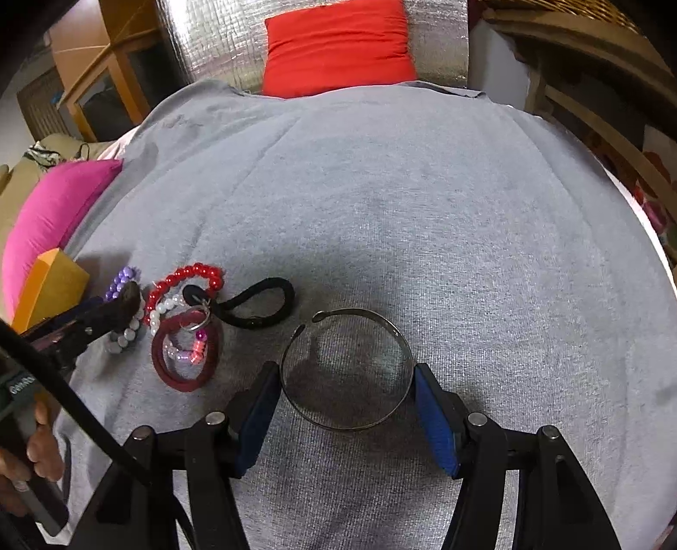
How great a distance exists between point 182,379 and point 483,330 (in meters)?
0.174

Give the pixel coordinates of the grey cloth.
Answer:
(425, 208)

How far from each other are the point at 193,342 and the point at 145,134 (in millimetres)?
573

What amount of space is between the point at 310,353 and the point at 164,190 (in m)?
0.328

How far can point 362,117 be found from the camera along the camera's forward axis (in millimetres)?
314

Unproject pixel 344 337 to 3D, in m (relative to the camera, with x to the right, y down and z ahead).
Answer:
(0.003, 0.032, 0.135)

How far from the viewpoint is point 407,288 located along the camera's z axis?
14.7cm

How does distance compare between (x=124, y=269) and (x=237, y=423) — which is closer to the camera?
(x=237, y=423)

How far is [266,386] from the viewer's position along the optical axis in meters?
0.091

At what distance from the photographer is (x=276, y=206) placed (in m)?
0.208

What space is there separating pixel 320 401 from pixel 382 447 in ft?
0.121

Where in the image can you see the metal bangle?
(347, 368)

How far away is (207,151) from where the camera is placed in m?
0.349

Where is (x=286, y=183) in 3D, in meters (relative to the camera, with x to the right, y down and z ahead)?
(-0.046, -0.083, 0.228)

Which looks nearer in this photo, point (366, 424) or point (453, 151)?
point (366, 424)

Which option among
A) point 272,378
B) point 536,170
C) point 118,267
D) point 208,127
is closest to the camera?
point 272,378

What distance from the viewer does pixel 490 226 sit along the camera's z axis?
0.166 meters

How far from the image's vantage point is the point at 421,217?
0.178m

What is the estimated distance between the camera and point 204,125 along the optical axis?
414mm
